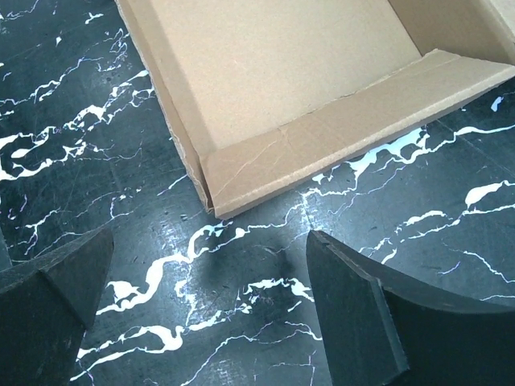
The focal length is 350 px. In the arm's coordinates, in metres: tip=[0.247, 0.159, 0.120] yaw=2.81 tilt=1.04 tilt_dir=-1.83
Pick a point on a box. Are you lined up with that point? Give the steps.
Box: pixel (296, 80)
Spot straight below the gripper: (229, 243)
Offset right in the picture: about 0.051 m
Offset up in the picture: about 0.119 m
Picture right, in the arm's axes = (cos(yaw), sin(yaw)) = (cos(2.81), sin(2.81)) = (-0.946, 0.326)
Picture up, in the arm's axes = (-sin(yaw), cos(yaw)) = (-0.326, -0.946)
Move = offset right * picture right + offset up * picture up = 0.051 * (-0.946, 0.326) + 0.119 * (-0.326, -0.946) = (-0.087, -0.096) m
New position = tip + move = (0.247, 0.159) + (-0.087, -0.096) = (0.160, 0.063) m
Length of the move = sqrt((-0.087)^2 + (-0.096)^2) = 0.130 m
Lined up (within 0.02 m)? 0.130 >= 0.02, so no
